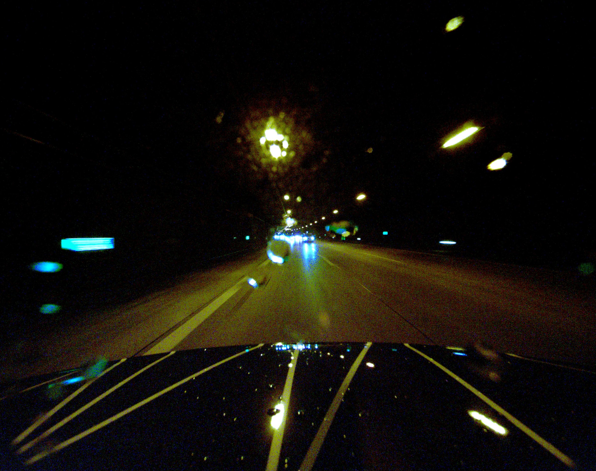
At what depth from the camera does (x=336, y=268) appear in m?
10.0

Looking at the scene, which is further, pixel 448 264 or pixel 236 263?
pixel 236 263

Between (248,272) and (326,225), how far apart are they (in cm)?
5550

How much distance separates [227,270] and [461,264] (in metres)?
11.3

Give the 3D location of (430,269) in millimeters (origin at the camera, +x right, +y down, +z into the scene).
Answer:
(5571, 1359, 8893)

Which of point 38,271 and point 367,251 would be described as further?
point 367,251

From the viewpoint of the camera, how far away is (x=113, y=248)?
250 inches

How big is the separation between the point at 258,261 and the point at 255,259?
1.36 meters

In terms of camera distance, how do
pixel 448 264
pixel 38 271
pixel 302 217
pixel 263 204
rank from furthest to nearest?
pixel 302 217 → pixel 263 204 → pixel 448 264 → pixel 38 271

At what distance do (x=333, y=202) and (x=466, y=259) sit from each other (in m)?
12.7

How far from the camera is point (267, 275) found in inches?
358

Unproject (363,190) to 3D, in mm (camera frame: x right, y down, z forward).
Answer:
(4931, -3576, 15972)

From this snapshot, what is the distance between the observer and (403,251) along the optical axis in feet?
55.3

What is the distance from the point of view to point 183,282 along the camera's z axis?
8.14 metres

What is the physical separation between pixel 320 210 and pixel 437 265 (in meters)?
20.7

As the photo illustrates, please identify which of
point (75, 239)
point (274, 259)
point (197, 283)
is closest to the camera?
point (75, 239)

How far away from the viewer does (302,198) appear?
63.7 feet

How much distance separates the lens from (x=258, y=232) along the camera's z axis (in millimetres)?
31315

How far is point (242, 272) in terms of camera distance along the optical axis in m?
9.84

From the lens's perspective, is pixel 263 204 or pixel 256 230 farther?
pixel 256 230

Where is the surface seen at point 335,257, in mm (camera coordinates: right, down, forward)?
(2611, 1380, 15115)

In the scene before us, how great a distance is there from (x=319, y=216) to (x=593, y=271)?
34.4 m

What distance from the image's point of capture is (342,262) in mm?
11810
